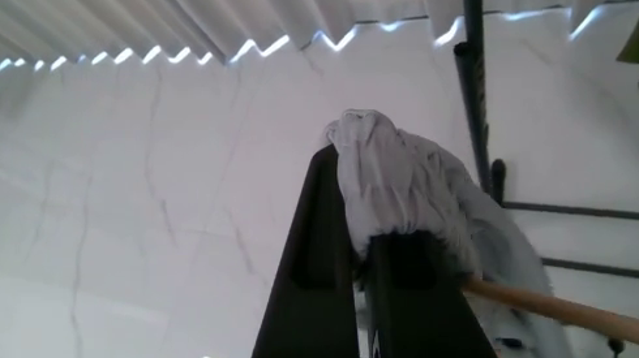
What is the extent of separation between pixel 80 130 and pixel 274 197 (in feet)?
3.934

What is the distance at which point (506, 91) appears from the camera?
1.306m

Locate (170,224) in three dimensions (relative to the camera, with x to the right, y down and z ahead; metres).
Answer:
(-0.561, 0.172, 1.566)

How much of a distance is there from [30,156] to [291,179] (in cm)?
150.3

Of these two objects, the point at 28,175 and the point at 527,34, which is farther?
the point at 28,175

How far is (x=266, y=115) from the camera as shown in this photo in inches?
63.90

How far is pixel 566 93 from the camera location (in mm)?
1234

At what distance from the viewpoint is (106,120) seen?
1977 millimetres

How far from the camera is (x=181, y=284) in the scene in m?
1.434

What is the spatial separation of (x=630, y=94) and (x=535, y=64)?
26.7 cm

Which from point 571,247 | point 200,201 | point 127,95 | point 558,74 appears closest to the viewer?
point 571,247

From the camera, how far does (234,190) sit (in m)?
1.529

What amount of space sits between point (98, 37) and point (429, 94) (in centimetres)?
163.6

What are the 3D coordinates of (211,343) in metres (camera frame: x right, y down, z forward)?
(-0.334, 0.511, 1.303)

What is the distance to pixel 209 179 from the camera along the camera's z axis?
1.597m

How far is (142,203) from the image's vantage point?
1663mm

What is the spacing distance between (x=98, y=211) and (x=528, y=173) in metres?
1.616

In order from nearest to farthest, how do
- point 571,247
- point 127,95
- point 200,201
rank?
point 571,247 < point 200,201 < point 127,95

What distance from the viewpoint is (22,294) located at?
1.686 m

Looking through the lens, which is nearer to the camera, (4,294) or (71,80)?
(4,294)

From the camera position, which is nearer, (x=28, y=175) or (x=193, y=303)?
(x=193, y=303)

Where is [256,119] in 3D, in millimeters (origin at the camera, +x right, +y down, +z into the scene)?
(-248, -233, 1633)

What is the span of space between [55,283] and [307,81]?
1282 millimetres
